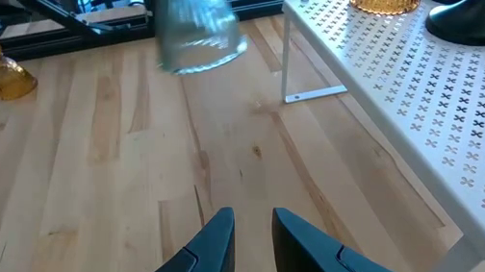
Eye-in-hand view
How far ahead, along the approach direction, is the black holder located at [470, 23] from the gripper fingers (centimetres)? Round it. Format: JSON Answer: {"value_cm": 20}
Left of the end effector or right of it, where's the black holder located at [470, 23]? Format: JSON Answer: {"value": "right"}
